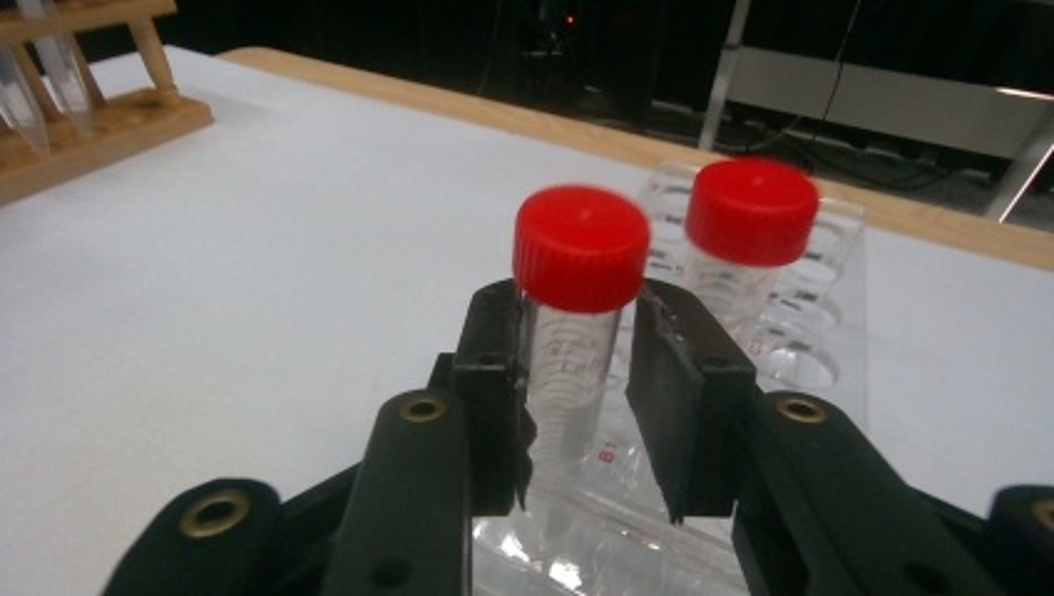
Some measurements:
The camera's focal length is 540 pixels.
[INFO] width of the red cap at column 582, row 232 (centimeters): 1.7
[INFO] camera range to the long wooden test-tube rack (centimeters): 37.3
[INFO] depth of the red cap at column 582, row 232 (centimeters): 7.0
